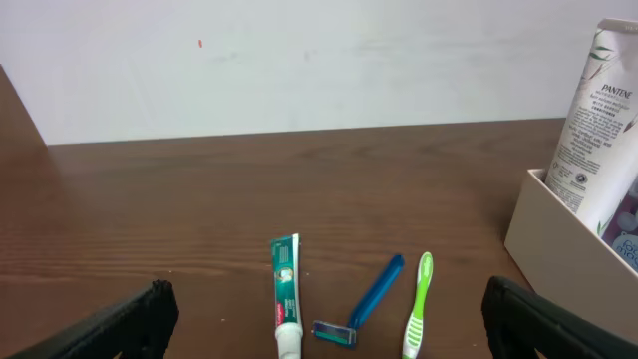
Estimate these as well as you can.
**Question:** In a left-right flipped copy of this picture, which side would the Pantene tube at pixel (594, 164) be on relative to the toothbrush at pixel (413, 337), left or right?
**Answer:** Left

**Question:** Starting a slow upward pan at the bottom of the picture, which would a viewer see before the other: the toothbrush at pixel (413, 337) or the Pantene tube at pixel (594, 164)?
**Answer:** The toothbrush

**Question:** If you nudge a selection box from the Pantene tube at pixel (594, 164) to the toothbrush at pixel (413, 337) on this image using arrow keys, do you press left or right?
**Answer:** Left

